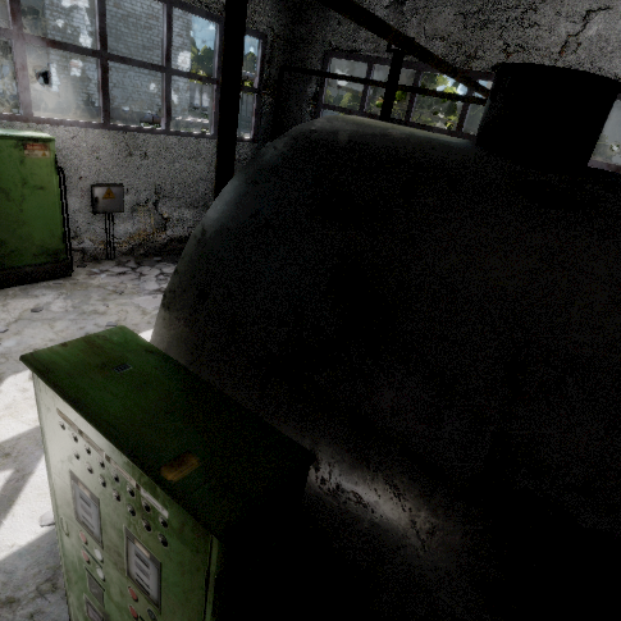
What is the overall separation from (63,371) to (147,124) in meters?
34.3

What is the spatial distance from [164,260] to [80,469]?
320 inches

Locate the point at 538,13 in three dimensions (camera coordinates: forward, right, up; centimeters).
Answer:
(751, 437, 567)

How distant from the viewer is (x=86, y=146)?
7.98 metres

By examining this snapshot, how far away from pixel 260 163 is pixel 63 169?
6.92 m

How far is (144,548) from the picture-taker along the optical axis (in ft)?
5.95

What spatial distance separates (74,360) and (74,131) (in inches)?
290

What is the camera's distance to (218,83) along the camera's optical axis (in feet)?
31.6

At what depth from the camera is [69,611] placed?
9.42 ft

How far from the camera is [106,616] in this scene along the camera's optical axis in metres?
2.41

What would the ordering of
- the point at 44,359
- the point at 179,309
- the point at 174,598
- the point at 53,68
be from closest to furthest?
the point at 174,598 < the point at 44,359 < the point at 179,309 < the point at 53,68

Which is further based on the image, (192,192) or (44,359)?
(192,192)

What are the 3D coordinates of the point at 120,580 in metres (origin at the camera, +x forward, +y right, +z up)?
(2.10, -0.92, -1.33)

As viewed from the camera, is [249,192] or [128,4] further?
[128,4]

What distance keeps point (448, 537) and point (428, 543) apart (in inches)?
3.8

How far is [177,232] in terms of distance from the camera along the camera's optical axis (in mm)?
10323

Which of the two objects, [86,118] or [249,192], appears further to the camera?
[86,118]

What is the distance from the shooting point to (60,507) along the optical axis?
7.72ft

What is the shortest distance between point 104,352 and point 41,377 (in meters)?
0.28

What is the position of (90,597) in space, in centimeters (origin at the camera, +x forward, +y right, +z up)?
(249, -127, -167)

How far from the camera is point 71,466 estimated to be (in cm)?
207

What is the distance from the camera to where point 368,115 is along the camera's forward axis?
33.3 feet

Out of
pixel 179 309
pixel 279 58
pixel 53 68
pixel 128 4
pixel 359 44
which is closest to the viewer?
pixel 179 309
